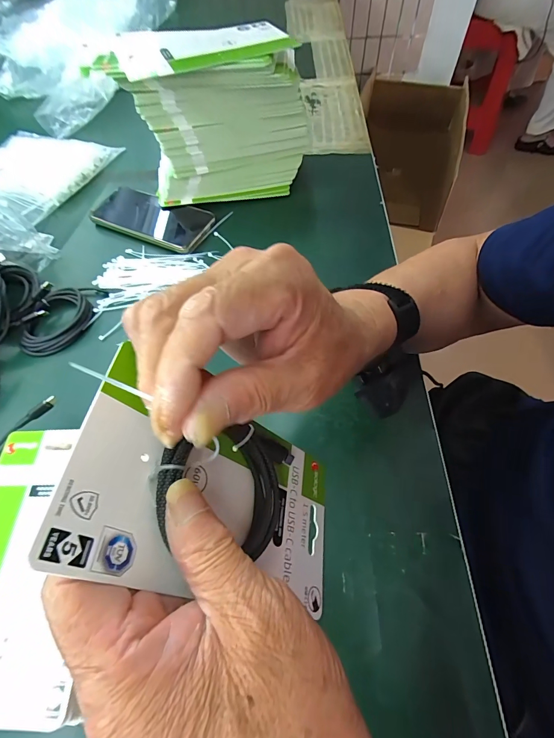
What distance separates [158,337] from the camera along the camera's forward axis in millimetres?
136

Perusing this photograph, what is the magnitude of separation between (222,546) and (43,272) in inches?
18.09

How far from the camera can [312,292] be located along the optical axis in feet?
0.489

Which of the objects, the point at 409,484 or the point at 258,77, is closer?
the point at 409,484

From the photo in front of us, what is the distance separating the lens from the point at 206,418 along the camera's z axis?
12.8 cm

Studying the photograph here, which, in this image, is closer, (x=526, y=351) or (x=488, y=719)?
(x=488, y=719)

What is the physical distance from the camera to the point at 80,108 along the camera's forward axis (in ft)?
1.956

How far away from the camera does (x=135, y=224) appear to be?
47.5cm

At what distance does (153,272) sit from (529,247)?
379 millimetres

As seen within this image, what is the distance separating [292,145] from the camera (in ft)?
1.432

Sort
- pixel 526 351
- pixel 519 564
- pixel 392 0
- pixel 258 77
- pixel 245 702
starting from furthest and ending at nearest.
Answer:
1. pixel 392 0
2. pixel 526 351
3. pixel 258 77
4. pixel 519 564
5. pixel 245 702

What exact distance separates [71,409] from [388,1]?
1457 mm

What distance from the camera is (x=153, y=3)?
73.9cm

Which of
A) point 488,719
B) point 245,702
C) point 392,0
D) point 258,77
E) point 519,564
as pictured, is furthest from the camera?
point 392,0

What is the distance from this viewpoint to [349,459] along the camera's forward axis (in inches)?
12.06

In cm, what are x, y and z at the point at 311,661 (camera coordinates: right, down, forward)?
(1.2, 10.5, 12.4)

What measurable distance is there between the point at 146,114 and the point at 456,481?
1.680 feet

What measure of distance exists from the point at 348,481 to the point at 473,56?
2.239 metres

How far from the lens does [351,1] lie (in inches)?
40.67

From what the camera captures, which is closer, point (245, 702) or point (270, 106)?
point (245, 702)

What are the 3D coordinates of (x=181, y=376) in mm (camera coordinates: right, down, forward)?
(-34, 3, 121)

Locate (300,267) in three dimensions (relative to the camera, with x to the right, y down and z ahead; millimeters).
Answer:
(10, -43, 147)

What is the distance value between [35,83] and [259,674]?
89.6cm
